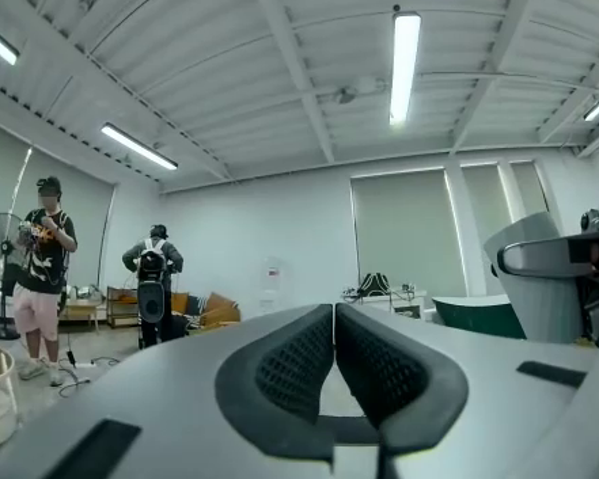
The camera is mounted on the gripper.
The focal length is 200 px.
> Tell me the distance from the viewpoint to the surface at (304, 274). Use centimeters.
It's about 344.3 centimeters away.
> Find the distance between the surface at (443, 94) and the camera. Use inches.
I'd say 71.4 inches.
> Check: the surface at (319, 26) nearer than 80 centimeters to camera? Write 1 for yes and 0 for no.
0
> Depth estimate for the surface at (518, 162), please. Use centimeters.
It's 245.5 centimeters away.
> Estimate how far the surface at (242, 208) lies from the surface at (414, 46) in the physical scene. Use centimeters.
The distance is about 372.7 centimeters.
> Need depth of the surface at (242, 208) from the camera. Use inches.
About 158.5 inches from the camera.
